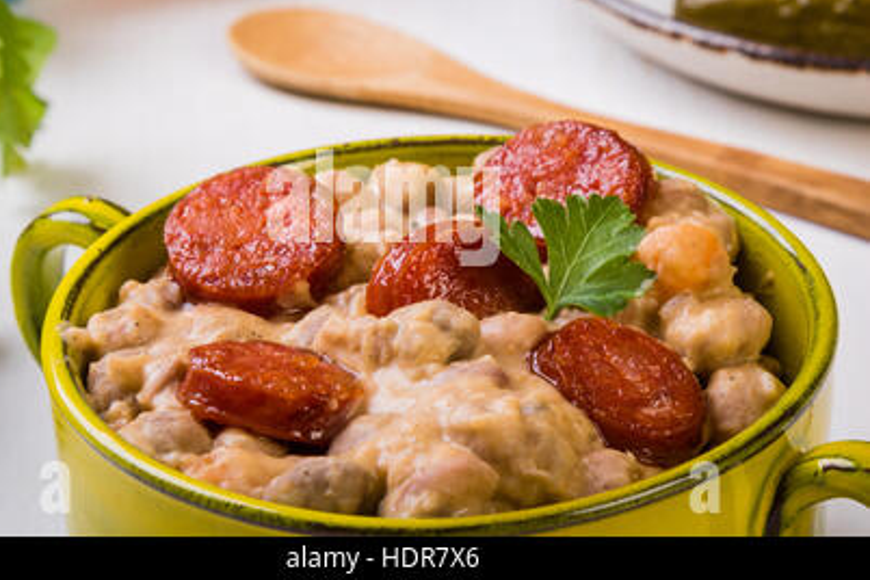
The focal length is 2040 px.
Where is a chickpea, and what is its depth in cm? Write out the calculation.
Position in the image: (715, 330)
Opposite edges: (661, 327), (769, 332)
Span in pixels = √((769 - 661)² + (332 - 327)²) = 108 px
Real span ≈ 1.7 cm
Distance = focal length × real span / span in pixels = 2040 × 1.7 / 108 = 32.1 cm
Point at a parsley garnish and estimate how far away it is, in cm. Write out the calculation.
Position in the image: (578, 252)
Opposite edges: (479, 213), (652, 278)
Span in pixels = √((652 - 479)² + (278 - 213)²) = 185 px
Real span ≈ 2.9 cm
Distance = focal length × real span / span in pixels = 2040 × 2.9 / 185 = 32.0 cm
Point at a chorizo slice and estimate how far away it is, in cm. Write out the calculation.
Position in the image: (271, 390)
Opposite edges: (185, 375), (358, 405)
Span in pixels = √((358 - 185)² + (405 - 375)²) = 176 px
Real span ≈ 2.6 cm
Distance = focal length × real span / span in pixels = 2040 × 2.6 / 176 = 30.1 cm
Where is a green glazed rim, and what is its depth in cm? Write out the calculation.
Position in the image: (438, 526)
Opposite edges: (55, 403), (827, 371)
Span in pixels = √((827 - 55)² + (403 - 371)²) = 773 px
Real span ≈ 10.7 cm
Distance = focal length × real span / span in pixels = 2040 × 10.7 / 773 = 28.2 cm
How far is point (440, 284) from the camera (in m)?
0.320
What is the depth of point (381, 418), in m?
0.295
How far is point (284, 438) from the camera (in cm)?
29.6
